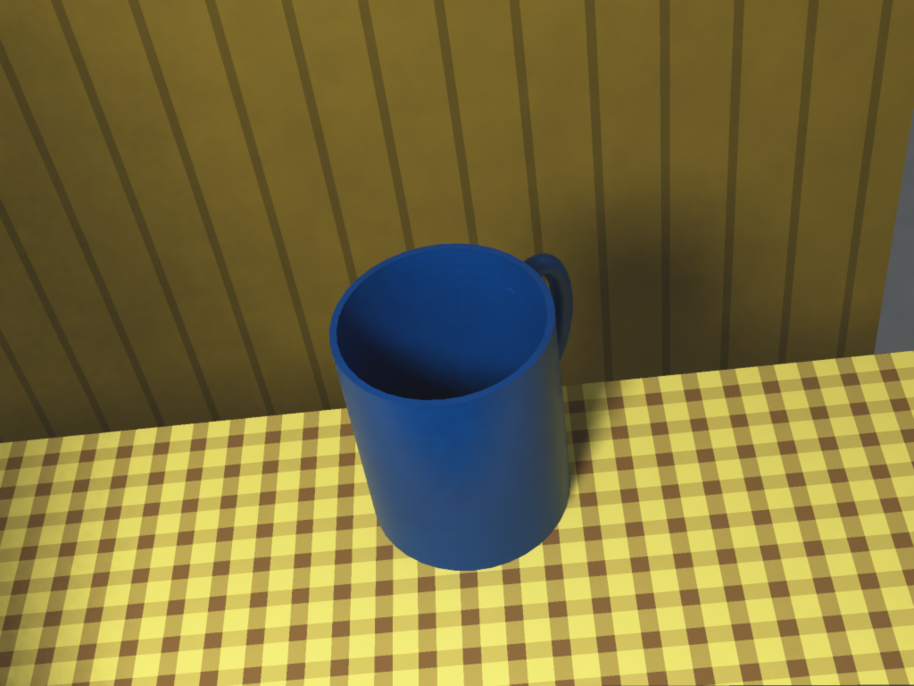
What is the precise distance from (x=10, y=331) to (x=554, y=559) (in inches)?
25.09

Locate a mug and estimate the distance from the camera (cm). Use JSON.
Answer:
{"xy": [474, 447], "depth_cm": 51.5}

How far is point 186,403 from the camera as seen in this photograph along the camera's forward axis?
112.4cm

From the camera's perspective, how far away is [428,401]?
49.7 centimetres

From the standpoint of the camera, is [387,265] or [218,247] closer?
[387,265]

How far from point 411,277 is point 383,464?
0.273 feet

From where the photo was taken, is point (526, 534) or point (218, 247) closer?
point (526, 534)

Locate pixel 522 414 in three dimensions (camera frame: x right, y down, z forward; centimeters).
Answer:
(2.6, 2.8, 51.6)

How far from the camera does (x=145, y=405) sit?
1.124m

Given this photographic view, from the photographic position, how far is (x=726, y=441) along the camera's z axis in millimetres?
607

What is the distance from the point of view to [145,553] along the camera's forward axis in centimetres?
60.1

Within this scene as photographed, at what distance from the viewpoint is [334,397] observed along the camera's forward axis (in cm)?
112.5

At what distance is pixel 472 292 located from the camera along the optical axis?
0.573 meters

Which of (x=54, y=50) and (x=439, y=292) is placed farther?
(x=54, y=50)

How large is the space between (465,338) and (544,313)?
0.066 metres

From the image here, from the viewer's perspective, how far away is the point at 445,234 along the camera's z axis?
39.21 inches

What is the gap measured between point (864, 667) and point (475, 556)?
16.4cm

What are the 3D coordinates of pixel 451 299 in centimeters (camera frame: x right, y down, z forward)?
(-0.3, -1.9, 57.8)
